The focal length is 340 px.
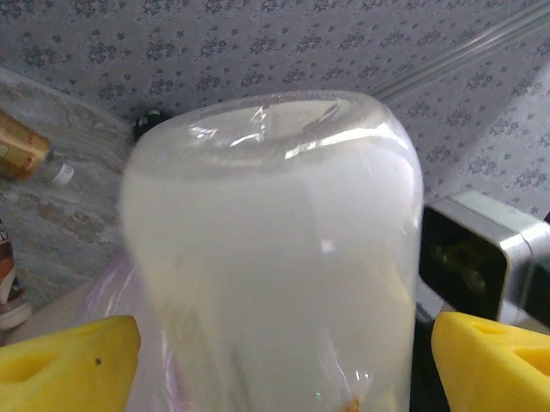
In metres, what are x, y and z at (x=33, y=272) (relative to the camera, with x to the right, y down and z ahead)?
(-0.310, 0.083, 0.421)

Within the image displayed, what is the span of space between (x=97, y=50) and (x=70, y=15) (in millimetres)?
65

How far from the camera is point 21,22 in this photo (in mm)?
449

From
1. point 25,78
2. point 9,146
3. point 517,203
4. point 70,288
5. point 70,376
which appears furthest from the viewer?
point 517,203

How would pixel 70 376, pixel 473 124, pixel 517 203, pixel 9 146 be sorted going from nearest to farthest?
pixel 70 376 → pixel 9 146 → pixel 473 124 → pixel 517 203

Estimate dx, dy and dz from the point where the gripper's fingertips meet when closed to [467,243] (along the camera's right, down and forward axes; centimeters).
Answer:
(7.0, -2.1, 3.3)

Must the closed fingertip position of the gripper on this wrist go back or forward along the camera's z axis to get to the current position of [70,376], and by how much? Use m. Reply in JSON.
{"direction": "back", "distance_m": 0.028}

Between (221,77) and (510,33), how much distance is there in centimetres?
57.8

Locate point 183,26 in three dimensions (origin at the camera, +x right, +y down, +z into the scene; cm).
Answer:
(-14.8, -27.9, 51.6)

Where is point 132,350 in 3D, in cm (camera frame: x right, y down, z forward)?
(-4.0, 3.9, 9.1)

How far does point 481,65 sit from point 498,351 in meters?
0.789

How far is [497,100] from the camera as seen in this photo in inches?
28.14

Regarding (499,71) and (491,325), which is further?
(499,71)

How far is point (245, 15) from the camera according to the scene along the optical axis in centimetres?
52.8

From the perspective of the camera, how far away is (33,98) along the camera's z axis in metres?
0.506

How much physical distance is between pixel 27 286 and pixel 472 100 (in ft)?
2.807

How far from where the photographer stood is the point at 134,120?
66.2 cm

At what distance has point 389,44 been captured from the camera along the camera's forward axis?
0.674 metres

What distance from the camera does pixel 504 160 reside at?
76.8cm

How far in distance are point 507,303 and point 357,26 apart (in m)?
0.614

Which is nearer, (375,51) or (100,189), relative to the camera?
(100,189)

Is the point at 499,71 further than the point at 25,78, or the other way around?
the point at 499,71

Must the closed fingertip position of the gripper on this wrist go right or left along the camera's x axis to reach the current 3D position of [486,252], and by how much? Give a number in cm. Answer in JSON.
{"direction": "right", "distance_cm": 7.2}

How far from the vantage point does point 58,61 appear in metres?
0.516

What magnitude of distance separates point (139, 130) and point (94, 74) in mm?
121

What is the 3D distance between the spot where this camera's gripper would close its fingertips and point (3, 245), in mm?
401

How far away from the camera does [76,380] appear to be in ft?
0.221
